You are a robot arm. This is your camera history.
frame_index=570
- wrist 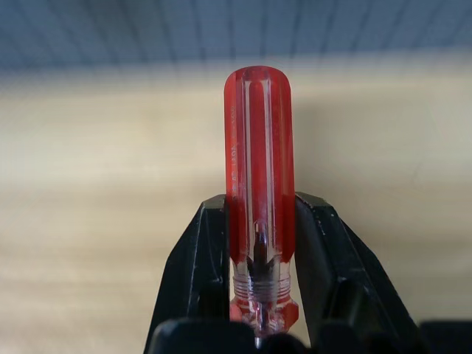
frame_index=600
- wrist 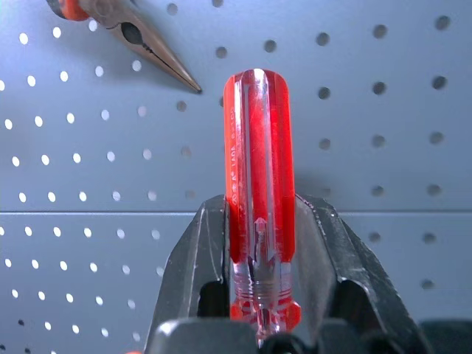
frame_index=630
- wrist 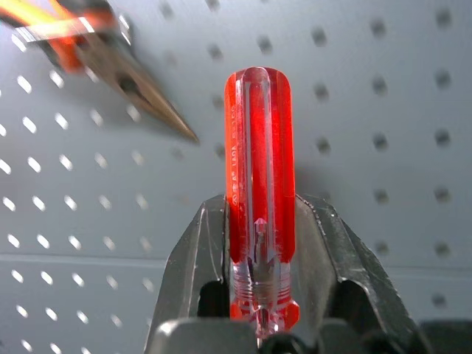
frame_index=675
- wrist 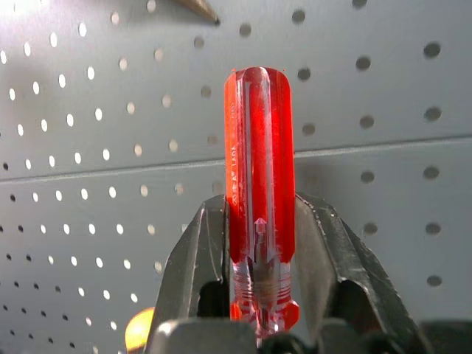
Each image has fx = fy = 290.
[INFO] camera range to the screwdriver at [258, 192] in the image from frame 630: 91 millimetres
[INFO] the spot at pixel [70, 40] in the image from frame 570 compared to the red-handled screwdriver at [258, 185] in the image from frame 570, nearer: the red-handled screwdriver at [258, 185] in the image from frame 570
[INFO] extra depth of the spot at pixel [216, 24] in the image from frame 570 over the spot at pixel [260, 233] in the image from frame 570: 123 millimetres
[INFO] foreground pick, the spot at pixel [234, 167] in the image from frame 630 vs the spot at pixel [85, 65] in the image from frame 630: the spot at pixel [234, 167] in the image from frame 630
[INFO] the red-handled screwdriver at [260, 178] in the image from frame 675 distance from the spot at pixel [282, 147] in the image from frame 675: 12 millimetres
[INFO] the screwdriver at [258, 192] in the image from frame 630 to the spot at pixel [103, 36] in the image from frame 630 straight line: 95 millimetres
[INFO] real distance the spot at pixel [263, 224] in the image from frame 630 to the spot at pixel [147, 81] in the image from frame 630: 88 millimetres
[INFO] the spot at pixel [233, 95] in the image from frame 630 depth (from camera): 94 millimetres
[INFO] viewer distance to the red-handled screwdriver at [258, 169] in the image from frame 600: 93 millimetres
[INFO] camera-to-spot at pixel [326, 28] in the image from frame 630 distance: 125 millimetres
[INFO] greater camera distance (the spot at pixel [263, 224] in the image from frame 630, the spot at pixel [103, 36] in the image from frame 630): the spot at pixel [103, 36] in the image from frame 630
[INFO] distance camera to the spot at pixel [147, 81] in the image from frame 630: 133 millimetres
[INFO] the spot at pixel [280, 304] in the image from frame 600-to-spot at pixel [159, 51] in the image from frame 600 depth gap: 42 millimetres
